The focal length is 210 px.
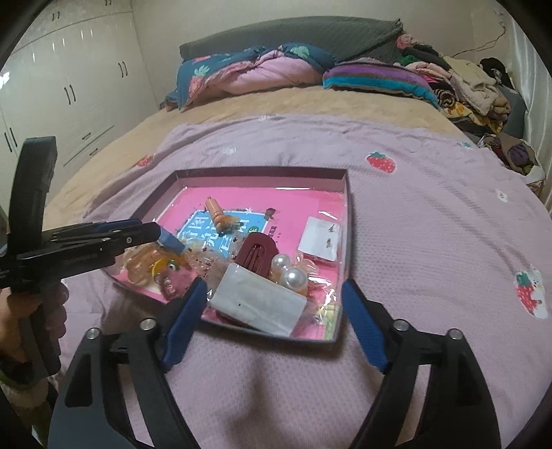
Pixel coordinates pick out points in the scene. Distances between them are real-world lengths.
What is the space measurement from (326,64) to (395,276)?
1.234 metres

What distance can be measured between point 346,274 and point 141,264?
23.2 centimetres

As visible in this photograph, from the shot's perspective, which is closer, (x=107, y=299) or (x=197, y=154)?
(x=107, y=299)

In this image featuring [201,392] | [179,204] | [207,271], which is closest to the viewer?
[201,392]

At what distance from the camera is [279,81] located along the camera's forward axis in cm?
100.3

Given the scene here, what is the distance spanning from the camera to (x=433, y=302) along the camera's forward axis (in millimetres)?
157

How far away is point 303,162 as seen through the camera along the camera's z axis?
0.366 metres

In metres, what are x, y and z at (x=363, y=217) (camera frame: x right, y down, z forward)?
(0.113, -0.012, 0.254)

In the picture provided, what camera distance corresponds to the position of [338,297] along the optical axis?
0.578ft

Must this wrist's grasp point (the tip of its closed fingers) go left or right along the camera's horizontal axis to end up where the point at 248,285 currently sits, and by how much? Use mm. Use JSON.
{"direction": "left", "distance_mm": 21}

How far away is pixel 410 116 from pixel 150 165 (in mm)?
837

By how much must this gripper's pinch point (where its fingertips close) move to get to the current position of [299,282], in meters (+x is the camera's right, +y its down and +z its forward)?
(0.020, 0.010, 0.043)

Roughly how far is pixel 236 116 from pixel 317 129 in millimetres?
384

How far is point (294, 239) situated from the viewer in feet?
0.808

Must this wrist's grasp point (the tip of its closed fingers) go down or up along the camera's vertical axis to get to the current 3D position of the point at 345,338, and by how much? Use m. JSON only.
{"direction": "down", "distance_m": 0.060}

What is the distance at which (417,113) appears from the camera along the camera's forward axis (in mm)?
575

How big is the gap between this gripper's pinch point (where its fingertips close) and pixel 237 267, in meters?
0.045

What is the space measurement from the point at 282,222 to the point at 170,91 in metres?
2.793

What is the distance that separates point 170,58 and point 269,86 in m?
1.835

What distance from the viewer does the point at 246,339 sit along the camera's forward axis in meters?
0.170

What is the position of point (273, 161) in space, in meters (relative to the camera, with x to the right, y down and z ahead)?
(-0.002, -0.120, 0.377)

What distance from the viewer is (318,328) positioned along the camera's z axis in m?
0.170

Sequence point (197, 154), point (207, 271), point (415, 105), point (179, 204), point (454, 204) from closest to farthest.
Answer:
1. point (207, 271)
2. point (454, 204)
3. point (179, 204)
4. point (197, 154)
5. point (415, 105)

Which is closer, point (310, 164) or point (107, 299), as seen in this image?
point (107, 299)

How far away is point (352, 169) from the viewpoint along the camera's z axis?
33.3cm

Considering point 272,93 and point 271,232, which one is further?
point 272,93

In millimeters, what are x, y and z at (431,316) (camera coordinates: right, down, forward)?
(150, 86, 148)
